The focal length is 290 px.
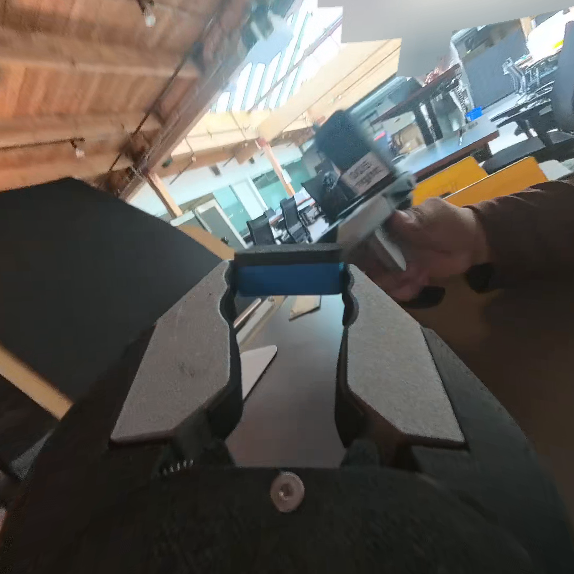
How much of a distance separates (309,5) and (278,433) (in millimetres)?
6127

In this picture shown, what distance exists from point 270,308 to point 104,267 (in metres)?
0.234

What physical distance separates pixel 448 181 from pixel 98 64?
4.108 meters

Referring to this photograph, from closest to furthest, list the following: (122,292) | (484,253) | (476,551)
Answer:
1. (476,551)
2. (484,253)
3. (122,292)

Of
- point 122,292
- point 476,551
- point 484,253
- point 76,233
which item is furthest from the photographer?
point 76,233

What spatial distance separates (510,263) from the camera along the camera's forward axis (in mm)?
283

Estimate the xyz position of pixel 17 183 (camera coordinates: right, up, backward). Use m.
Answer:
(-4.054, 1.551, -4.397)

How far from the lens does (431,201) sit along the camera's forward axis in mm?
259

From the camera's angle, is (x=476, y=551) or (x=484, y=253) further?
(x=484, y=253)

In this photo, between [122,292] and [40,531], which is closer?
[40,531]

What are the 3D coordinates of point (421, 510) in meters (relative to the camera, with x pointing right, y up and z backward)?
(0.022, -0.037, -0.047)

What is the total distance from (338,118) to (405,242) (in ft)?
0.431

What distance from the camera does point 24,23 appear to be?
2.643 m

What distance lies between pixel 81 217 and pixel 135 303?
208mm

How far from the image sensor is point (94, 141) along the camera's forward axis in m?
4.913

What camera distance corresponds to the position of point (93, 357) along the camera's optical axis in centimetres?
30.4

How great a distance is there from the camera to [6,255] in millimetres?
361

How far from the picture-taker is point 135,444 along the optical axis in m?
0.061

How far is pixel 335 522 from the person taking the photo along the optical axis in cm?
4.5

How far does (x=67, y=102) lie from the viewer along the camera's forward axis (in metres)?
3.772

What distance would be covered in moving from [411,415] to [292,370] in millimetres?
360

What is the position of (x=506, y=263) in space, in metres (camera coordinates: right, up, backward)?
(0.220, 0.023, -0.284)
